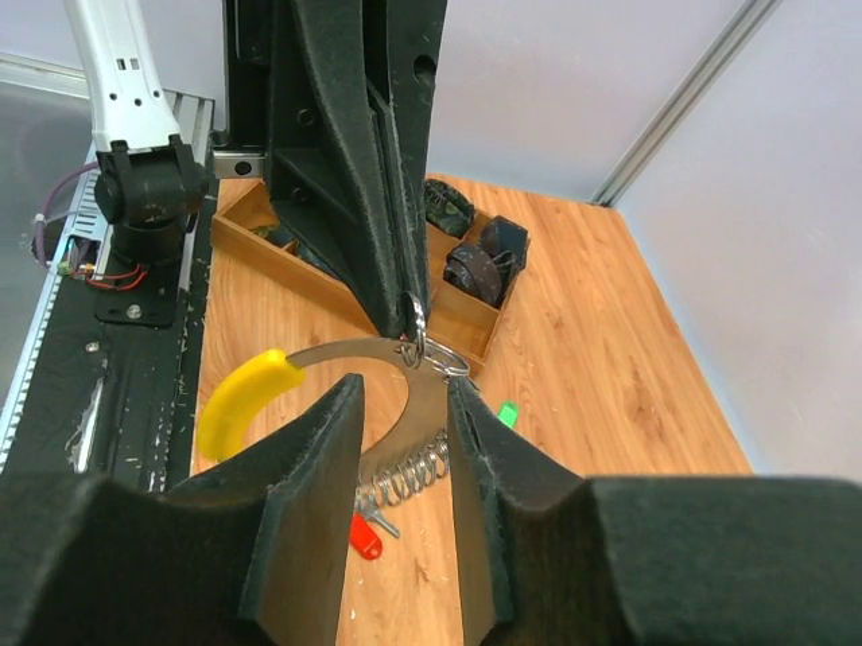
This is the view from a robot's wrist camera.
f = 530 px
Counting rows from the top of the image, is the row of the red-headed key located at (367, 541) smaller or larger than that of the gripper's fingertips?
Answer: Larger
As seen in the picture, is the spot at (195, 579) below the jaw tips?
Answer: Yes
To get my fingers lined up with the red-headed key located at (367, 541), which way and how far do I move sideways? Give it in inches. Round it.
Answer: Left by 2 in
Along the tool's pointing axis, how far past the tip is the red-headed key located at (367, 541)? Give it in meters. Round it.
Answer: 0.07 m
